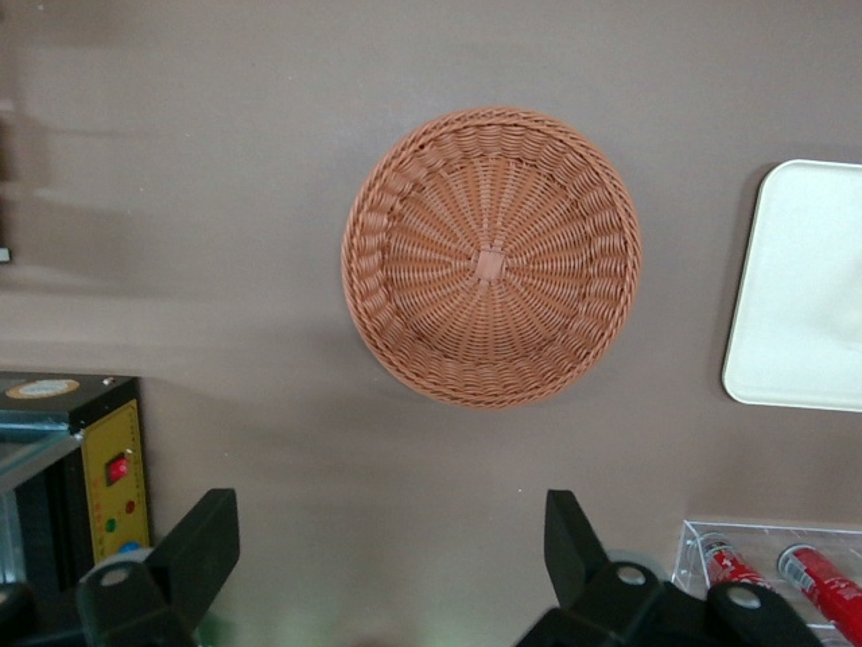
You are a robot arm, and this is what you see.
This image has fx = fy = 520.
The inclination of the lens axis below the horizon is 79°.
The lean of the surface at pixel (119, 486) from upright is 1°.
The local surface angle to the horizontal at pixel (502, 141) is 54°.
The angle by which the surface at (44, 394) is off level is 88°.
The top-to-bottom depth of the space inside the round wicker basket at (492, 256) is 5 cm.
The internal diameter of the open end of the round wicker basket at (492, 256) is 27 cm.
